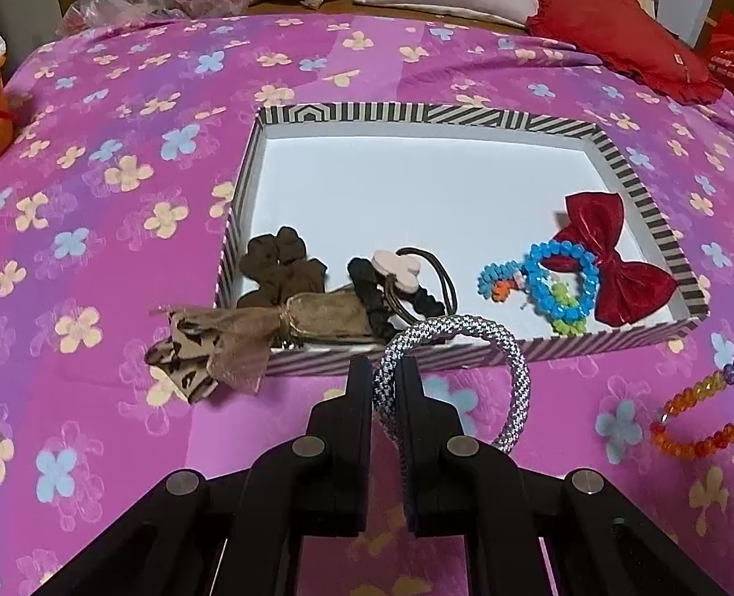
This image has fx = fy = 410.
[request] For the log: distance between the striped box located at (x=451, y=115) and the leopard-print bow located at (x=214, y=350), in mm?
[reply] 288 millimeters
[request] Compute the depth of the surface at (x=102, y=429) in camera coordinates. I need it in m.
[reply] 0.199 meters
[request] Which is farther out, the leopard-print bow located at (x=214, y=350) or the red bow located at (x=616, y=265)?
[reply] The red bow
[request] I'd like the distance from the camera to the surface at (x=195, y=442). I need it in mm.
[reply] 203 millimeters
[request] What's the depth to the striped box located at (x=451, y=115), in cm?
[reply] 33.3 centimeters
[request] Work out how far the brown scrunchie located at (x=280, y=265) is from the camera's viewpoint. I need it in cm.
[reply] 24.3 centimeters
